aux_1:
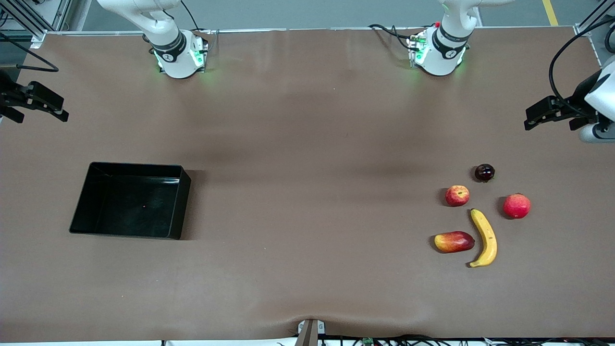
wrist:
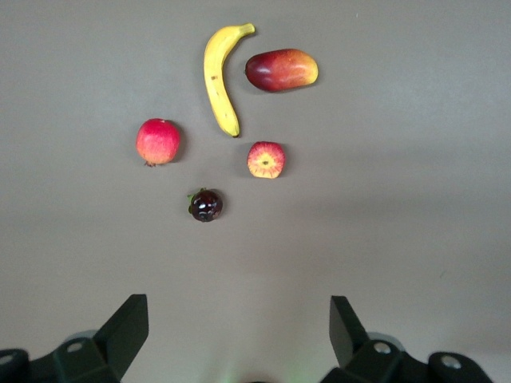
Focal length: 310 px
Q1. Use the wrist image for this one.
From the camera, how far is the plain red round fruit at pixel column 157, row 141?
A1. 527 millimeters

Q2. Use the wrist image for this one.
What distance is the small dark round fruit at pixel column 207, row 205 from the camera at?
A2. 567 millimeters

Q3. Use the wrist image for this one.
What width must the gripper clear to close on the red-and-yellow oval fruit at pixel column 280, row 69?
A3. 64 millimeters

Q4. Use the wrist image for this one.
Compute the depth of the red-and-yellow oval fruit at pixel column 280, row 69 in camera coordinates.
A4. 506 millimeters

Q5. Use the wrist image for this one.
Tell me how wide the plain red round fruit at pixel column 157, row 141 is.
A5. 75 millimeters

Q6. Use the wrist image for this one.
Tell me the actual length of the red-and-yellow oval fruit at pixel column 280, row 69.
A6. 119 millimeters

